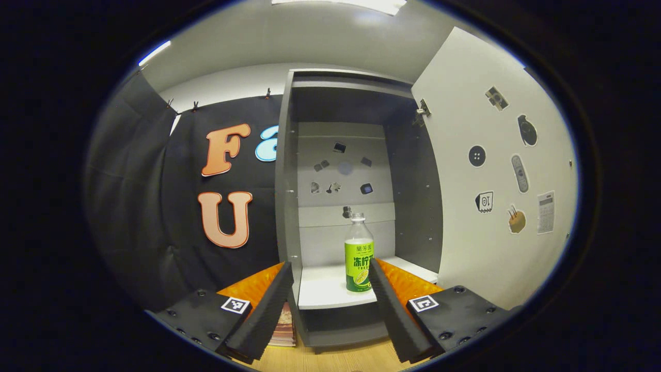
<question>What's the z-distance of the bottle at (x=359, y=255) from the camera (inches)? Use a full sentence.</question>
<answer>Measured from the camera, the bottle at (x=359, y=255) is 11.6 inches away.</answer>
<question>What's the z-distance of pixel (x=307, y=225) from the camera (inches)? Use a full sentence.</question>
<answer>Measured from the camera, pixel (x=307, y=225) is 20.8 inches away.</answer>
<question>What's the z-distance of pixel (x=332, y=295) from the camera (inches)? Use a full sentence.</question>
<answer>Measured from the camera, pixel (x=332, y=295) is 11.4 inches away.</answer>
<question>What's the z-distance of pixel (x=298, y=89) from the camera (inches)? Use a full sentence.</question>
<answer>Measured from the camera, pixel (x=298, y=89) is 14.4 inches away.</answer>
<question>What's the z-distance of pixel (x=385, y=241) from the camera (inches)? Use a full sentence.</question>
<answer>Measured from the camera, pixel (x=385, y=241) is 21.4 inches away.</answer>
